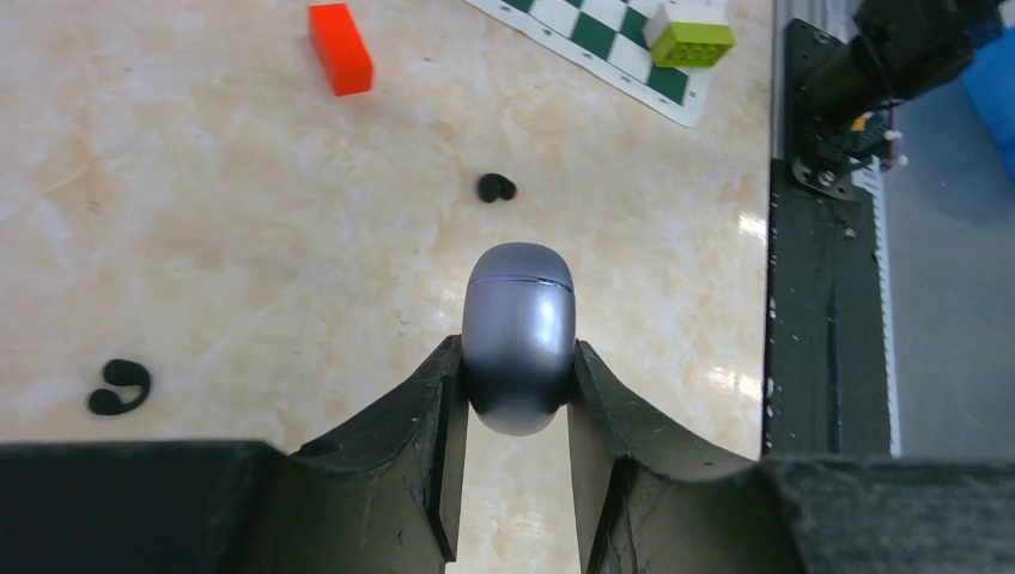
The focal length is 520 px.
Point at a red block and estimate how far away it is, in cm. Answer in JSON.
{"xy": [336, 38], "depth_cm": 32.0}
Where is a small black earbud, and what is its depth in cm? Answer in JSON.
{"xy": [125, 373], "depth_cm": 24.6}
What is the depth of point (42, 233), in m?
0.259
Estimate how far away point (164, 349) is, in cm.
26.2
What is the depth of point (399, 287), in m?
0.313
